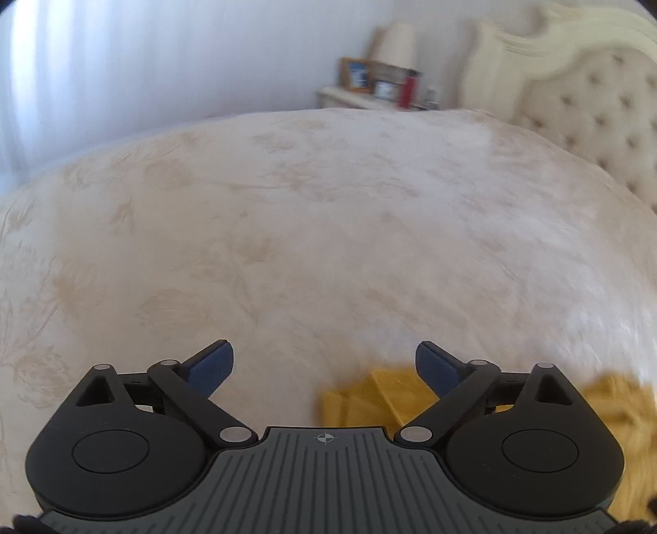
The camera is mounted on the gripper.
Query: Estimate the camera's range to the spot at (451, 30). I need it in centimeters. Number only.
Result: 96.6
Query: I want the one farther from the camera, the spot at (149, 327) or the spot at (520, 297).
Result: spot at (520, 297)
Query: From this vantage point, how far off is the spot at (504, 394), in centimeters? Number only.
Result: 7.6
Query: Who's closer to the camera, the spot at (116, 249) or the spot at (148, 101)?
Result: spot at (116, 249)
